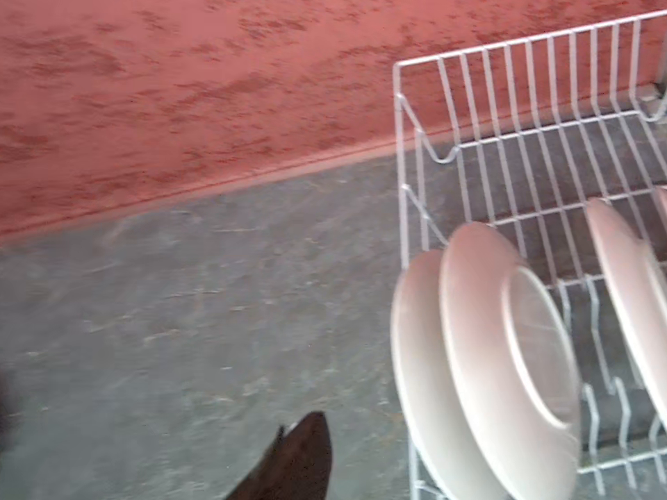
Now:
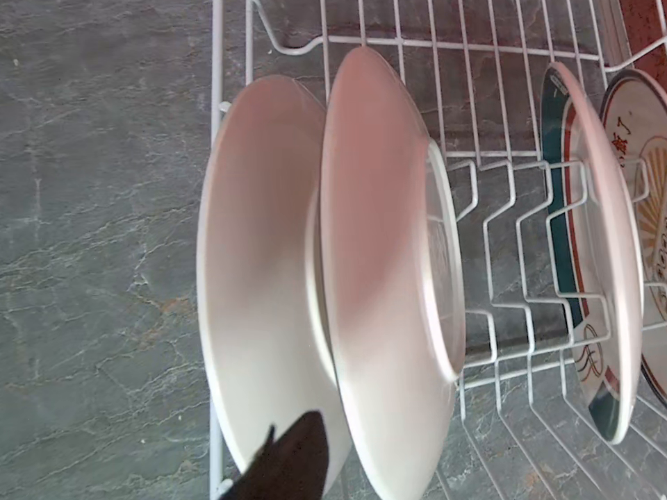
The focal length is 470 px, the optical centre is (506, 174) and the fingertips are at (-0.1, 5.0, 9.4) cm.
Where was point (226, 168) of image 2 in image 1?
[404, 309]
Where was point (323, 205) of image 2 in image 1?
[444, 314]
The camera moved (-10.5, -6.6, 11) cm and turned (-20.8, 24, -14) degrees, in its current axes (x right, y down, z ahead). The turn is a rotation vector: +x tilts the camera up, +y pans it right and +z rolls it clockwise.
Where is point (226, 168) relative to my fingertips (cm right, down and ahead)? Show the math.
Same point in image 1: (404, 309)
Lens distortion: small, but non-square pixels can throw off triangulation
Depth: about 15.8 cm
Right of the camera = (x - centre x) * depth / focal length = (226 - 506) * 15.8 / 470 = -9.4 cm
Down from the camera = (y - centre y) * depth / focal length = (168 - 174) * 15.8 / 470 = -0.2 cm
From the fingertips = (right, down, depth) - fingertips = (-9.4, -0.2, 15.8) - (-0.1, 5.0, 9.4) = (-9.3, -5.2, 6.4) cm
Is that point where the fingertips would close? no
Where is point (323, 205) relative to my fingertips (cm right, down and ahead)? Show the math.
Same point in image 1: (444, 314)
Lens distortion: small
With the camera's turn undone = (444, 314) rotated by (20.8, -24, 14) degrees = (208, 99)
Shift in x = 208 - 323 = -115 px
Pixels from centre = 208 - 506 = -298 px
Depth = (focal length * move right - pixels from centre * move ahead) / shift = (470 * (-10.5) - (-298) * 11) / (-115) = (-4935 - (-3278)) / (-115) = -1657 / (-115) = 14.4 cm
Right of the camera = (x - centre x) * depth / focal length = (323 - 506) * 14.4 / 470 = -5.6 cm
Down from the camera = (y - centre y) * depth / focal length = (205 - 174) * 14.4 / 470 = 0.9 cm
From the fingertips = (right, down, depth) - fingertips = (-5.6, 0.9, 14.4) - (-0.1, 5.0, 9.4) = (-5.5, -4.1, 5.0) cm
Is that point where the fingertips would close? no
